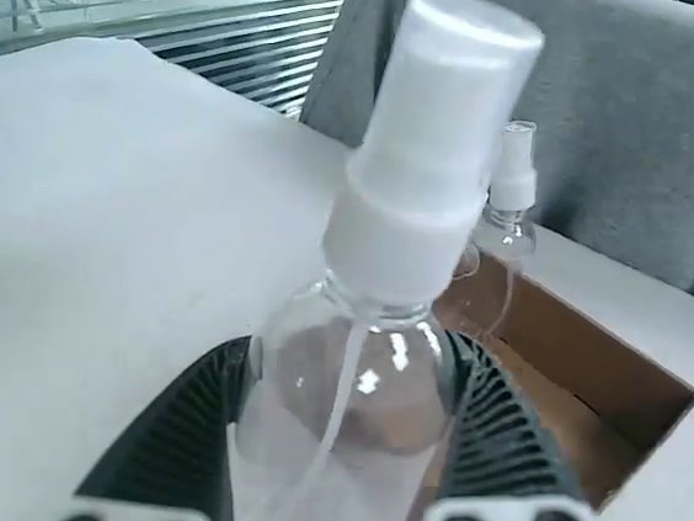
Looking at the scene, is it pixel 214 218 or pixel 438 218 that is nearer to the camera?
pixel 438 218

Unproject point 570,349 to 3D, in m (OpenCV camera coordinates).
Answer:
(0.134, 0.053, 0.332)

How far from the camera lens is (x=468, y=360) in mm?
116

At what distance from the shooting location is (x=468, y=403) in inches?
4.08

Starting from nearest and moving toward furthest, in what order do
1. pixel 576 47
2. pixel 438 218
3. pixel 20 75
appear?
1. pixel 438 218
2. pixel 576 47
3. pixel 20 75

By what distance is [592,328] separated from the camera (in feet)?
1.033

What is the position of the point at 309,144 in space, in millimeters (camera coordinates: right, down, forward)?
(-40, -124, 598)

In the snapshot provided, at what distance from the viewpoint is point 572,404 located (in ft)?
1.097

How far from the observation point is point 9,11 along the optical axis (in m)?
0.654

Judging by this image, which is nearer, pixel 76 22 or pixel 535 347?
pixel 535 347

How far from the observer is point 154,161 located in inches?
20.78

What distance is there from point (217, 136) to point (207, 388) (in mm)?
518

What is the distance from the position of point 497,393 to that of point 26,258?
0.386 meters

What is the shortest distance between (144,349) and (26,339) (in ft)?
0.224

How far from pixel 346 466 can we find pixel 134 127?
539mm

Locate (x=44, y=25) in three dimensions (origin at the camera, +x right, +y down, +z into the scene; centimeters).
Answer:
(-36.8, -28.7, 68.9)

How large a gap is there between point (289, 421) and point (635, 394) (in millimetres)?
258

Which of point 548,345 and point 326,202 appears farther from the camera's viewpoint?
point 326,202

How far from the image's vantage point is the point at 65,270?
0.388 metres

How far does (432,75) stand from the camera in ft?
0.259

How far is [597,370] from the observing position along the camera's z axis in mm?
320

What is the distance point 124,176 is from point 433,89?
18.59 inches

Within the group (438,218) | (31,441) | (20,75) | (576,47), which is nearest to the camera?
(438,218)
